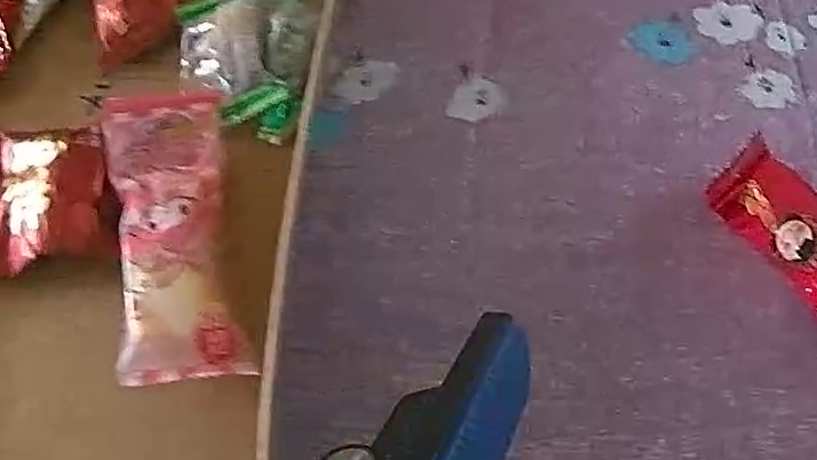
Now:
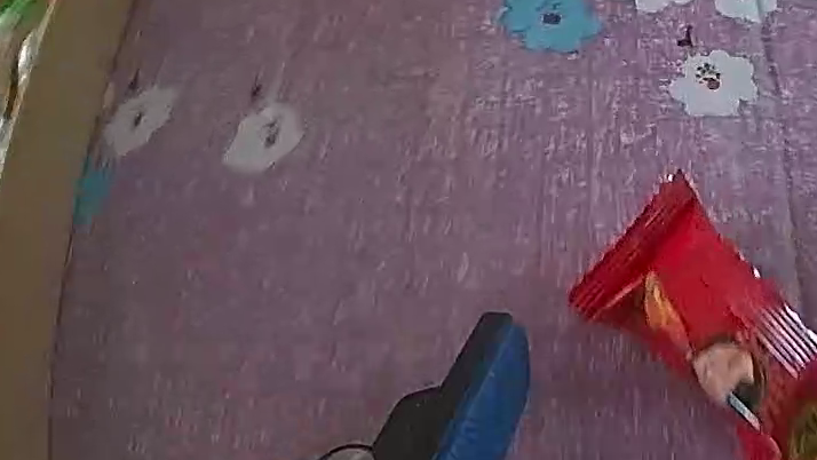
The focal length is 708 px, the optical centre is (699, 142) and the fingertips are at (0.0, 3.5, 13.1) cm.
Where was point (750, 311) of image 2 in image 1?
[808, 206]
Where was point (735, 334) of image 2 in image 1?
[801, 216]
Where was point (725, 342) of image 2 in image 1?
[796, 219]
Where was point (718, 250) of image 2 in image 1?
[787, 174]
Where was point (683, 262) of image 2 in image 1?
[768, 179]
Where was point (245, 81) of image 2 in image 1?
[454, 62]
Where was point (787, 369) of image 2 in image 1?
out of view
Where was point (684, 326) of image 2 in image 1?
[773, 210]
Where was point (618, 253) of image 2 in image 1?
[724, 177]
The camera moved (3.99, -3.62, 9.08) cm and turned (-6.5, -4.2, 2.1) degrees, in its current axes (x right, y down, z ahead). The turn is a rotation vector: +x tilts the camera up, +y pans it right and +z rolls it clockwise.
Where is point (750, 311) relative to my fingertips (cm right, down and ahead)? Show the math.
In image 1: (808, 206)
Lens distortion: small
Corrected for the turn = (808, 206) rotated by (6.5, 4.2, -2.1) degrees = (862, 121)
Parallax in y = 121 - 311 = -190 px
Pixels from centre = 121 - 142 = -21 px
Depth = (focal length · move down - pixels from centre · move ahead) / parallax = (708 · (-3.62) - (-21) · 9.08) / (-190) = (-2562.96 - (-190.68)) / (-190) = -2372.28 / (-190) = 12.5 cm
Right of the camera = (x - centre x) · depth / focal length = (750 - 699) · 12.5 / 708 = 0.9 cm
Down from the camera = (y - centre y) · depth / focal length = (311 - 142) · 12.5 / 708 = 3.0 cm
From the fingertips = (right, down, depth) - fingertips = (0.9, 3.0, 12.5) - (0.0, 3.5, 13.1) = (0.9, -0.5, -0.6) cm
Between the fingers? yes
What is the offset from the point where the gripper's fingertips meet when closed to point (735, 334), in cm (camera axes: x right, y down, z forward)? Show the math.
In image 1: (801, 216)
Lens distortion: small
Corrected for the turn = (801, 216) rotated by (6.5, 4.2, -2.1) degrees = (855, 131)
Parallax in y = 131 - 334 = -203 px
Pixels from centre = 131 - 142 = -11 px
Depth = (focal length · move down - pixels from centre · move ahead) / parallax = (708 · (-3.62) - (-11) · 9.08) / (-203) = (-2562.96 - (-99.88)) / (-203) = -2463.08 / (-203) = 12.1 cm
Right of the camera = (x - centre x) · depth / focal length = (735 - 699) · 12.1 / 708 = 0.6 cm
Down from the camera = (y - centre y) · depth / focal length = (334 - 142) · 12.1 / 708 = 3.3 cm
From the fingertips = (right, down, depth) - fingertips = (0.6, 3.3, 12.1) - (0.0, 3.5, 13.1) = (0.6, -0.2, -1.0) cm
Between the fingers? yes
